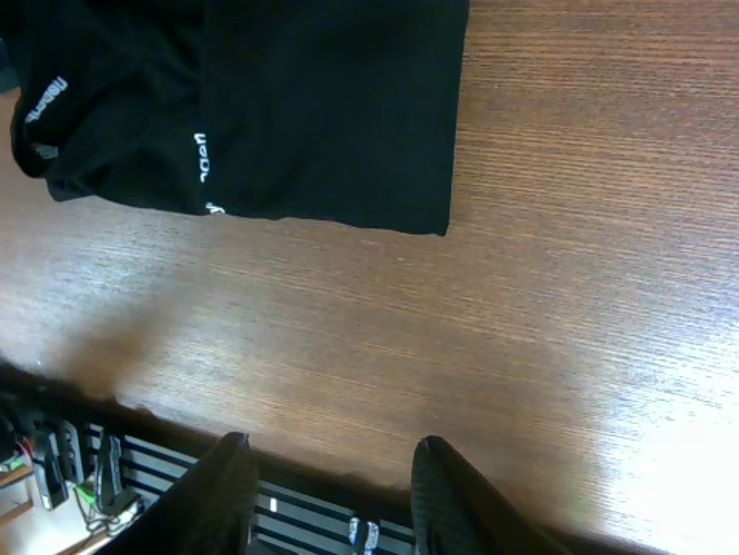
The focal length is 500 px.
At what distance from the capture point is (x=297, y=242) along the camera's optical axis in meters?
0.33

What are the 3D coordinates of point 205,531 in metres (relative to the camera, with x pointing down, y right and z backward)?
(0.033, -0.021, -0.063)

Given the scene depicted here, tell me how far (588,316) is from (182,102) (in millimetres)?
261

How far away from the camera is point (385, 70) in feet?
0.80

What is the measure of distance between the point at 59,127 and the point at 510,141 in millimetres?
287

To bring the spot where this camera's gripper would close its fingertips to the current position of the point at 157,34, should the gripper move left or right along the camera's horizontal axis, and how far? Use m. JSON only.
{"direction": "left", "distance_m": 0.113}

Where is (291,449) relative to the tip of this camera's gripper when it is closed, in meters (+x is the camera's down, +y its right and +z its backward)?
(0.097, -0.052, -0.284)

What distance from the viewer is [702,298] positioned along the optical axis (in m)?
0.27

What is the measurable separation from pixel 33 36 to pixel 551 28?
31.6 cm

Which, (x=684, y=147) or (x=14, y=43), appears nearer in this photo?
(x=684, y=147)

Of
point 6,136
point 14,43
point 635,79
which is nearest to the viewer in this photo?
point 635,79

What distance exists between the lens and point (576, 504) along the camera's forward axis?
32.0cm

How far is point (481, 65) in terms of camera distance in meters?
0.26

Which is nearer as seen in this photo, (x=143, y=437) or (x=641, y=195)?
(x=641, y=195)

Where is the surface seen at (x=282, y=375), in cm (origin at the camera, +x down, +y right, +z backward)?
(7.1, -6.4, -36.1)

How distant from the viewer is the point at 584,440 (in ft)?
1.00

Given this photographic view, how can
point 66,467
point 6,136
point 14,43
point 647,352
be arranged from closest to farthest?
1. point 647,352
2. point 14,43
3. point 6,136
4. point 66,467

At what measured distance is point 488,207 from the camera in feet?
0.93

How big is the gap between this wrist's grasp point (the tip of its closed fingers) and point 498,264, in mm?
217

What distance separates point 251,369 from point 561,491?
222 millimetres

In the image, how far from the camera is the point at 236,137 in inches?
10.70

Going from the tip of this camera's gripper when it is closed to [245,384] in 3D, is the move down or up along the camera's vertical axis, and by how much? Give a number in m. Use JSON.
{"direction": "down", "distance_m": 0.047}

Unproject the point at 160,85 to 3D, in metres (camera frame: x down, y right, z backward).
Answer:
(-0.113, -0.123, -0.285)

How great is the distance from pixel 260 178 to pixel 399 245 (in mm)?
92

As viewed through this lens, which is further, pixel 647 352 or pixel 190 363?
pixel 190 363

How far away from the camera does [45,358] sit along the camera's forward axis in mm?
440

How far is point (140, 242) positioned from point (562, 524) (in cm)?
35.1
